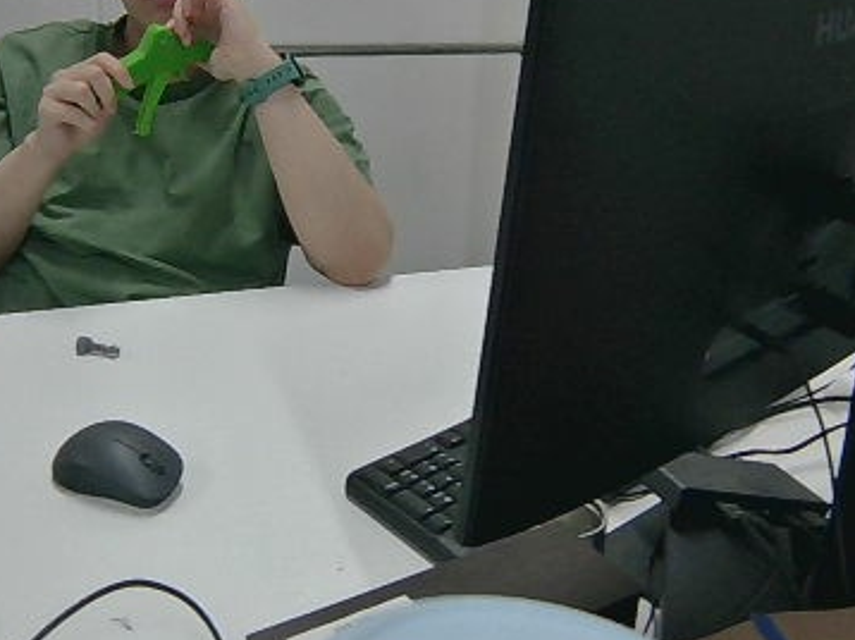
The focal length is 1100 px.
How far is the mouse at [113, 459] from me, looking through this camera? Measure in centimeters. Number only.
85.2
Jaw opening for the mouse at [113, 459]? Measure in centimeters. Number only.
5.9
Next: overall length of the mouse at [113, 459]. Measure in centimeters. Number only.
9.7
